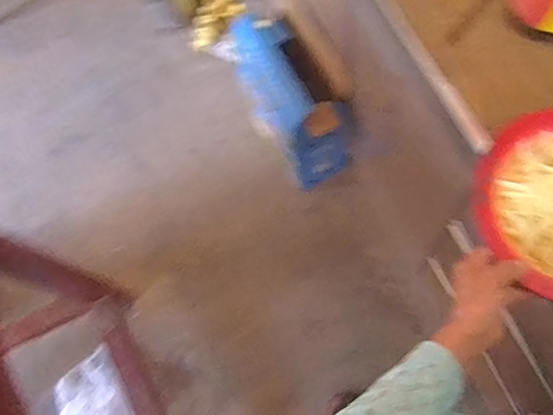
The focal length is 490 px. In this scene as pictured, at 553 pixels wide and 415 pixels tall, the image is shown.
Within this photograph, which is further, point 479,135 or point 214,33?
point 214,33

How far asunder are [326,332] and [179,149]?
74.1 centimetres

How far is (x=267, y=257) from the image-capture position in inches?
55.77

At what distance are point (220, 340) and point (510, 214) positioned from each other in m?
0.985

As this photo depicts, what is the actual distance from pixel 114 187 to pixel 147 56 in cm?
44.4

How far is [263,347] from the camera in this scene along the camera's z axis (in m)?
1.360

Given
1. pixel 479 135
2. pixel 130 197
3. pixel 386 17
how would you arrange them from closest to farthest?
1. pixel 479 135
2. pixel 386 17
3. pixel 130 197

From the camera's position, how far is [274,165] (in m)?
1.621

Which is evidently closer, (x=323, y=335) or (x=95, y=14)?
(x=323, y=335)

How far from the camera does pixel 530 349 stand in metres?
0.769

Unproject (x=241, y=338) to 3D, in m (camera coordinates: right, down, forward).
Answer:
(-0.093, 0.371, 1.360)

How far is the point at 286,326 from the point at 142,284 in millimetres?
445

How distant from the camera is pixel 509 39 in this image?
65.1 centimetres

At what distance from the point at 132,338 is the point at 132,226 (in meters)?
0.399

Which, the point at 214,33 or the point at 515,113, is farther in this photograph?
the point at 214,33

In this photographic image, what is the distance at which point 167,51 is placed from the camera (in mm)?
1710

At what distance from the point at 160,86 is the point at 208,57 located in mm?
183

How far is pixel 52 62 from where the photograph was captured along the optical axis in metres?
1.721

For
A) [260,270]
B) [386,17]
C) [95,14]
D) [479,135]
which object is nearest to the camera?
[479,135]

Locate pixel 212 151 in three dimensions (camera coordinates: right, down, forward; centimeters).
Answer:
(-19.1, -16.6, 162.4)

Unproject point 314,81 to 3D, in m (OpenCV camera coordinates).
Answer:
(0.103, -0.303, 1.264)

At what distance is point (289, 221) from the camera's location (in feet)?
4.694

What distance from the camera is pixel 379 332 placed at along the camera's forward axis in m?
1.319
